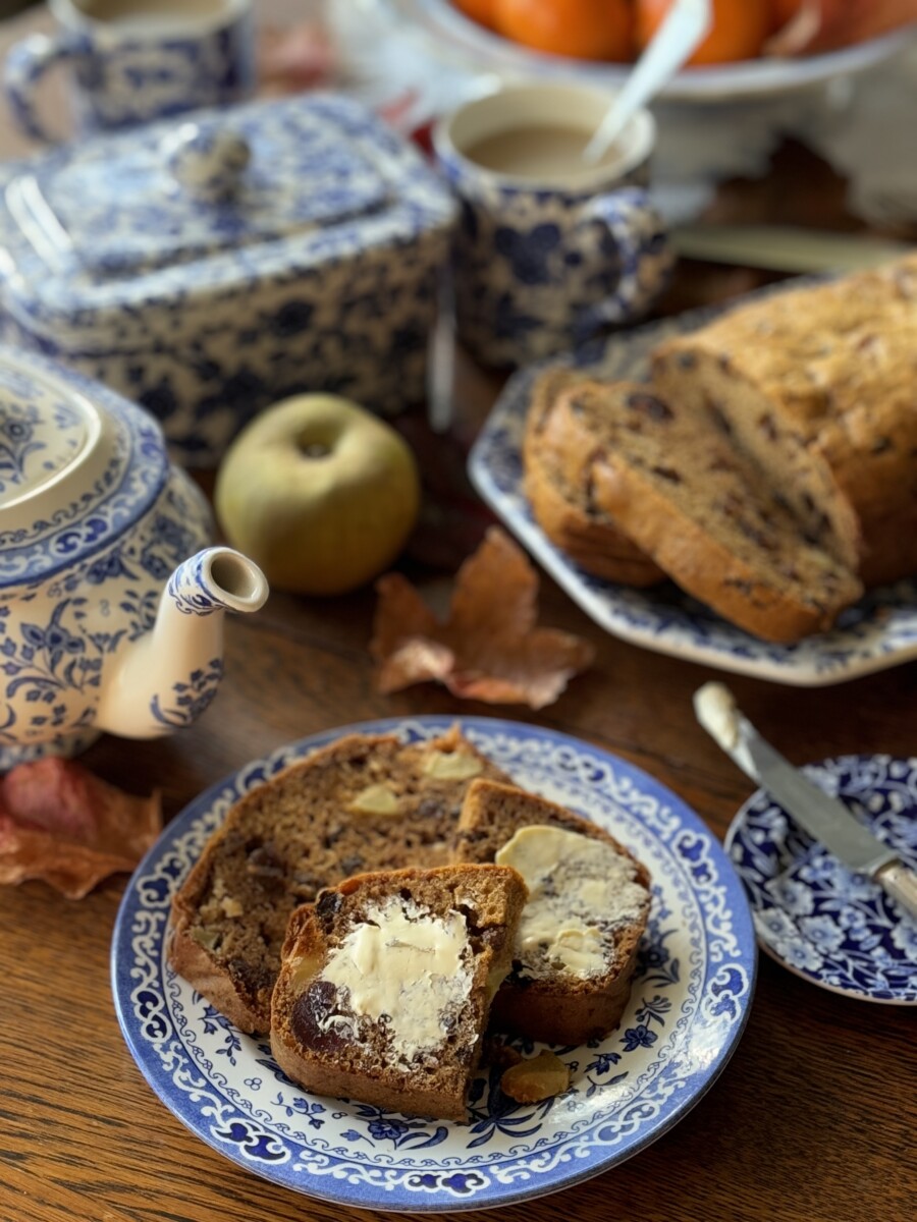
(1) dist the dried autumn leaf at x=476, y=634 to the blue and white serving platter at x=497, y=1128?
Solution: 20.6 cm.
(2) dist the surface at x=541, y=130 to the blue and white mug at x=548, y=221?
Solution: 7.3 cm.
(3) dist the surface at x=892, y=494 to the yellow-green apple at x=319, y=495?
Solution: 19.9 cm.
(4) dist the surface at x=883, y=36 to the surface at x=805, y=314?
Solution: 22.2 cm.
(5) Going by depth from the camera, is the yellow-green apple the nearer one relative to the blue and white serving platter at x=497, y=1128?
Solution: No.
(6) Is the blue and white mug at x=548, y=221 out past 100 cm from the camera?
Solution: No.
